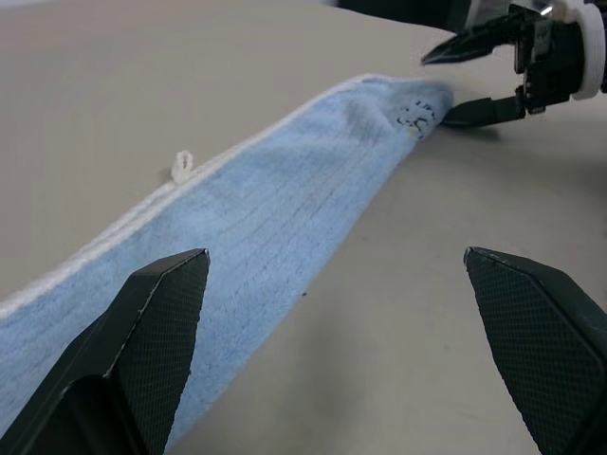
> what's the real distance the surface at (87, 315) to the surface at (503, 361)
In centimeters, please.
15.7 centimeters
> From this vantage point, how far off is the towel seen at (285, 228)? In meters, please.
0.212 meters
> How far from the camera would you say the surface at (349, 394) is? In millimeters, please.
150 millimeters
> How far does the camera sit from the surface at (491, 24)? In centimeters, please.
26.1 centimeters
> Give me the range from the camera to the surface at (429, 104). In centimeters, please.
30.0 centimeters
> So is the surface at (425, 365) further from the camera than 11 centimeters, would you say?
Yes
